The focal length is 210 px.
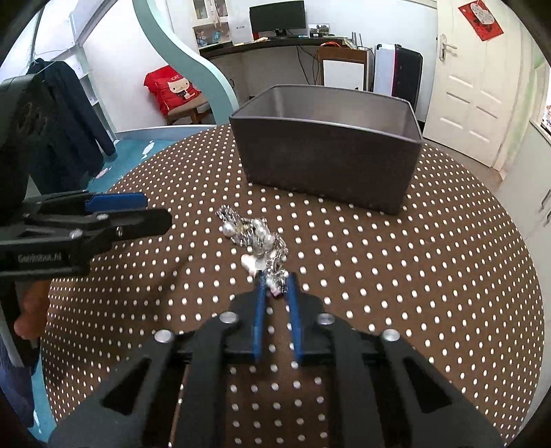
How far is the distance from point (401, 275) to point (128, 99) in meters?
1.90

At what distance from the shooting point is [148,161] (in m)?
0.27

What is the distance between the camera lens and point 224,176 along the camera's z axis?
21.5cm

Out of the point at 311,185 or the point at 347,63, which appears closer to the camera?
the point at 311,185

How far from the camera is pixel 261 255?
0.14 metres

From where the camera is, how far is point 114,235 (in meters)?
0.10

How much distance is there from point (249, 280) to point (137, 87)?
74.29 inches

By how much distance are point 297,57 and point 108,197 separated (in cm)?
216.7

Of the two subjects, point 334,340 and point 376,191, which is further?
point 376,191

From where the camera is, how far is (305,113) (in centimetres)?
21.3

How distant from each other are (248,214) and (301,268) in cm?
6.6

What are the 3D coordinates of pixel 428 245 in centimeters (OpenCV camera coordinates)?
(12.0, 1.6, 13.5)

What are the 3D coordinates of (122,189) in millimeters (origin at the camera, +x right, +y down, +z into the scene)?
(-215, -51, 239)

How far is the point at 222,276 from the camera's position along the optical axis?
14.3 centimetres

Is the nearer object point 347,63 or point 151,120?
point 347,63

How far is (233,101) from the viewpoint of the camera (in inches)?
24.07

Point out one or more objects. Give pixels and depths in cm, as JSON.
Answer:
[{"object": "grey box", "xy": [327, 155], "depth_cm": 14.3}]

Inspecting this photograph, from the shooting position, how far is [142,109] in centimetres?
131.6
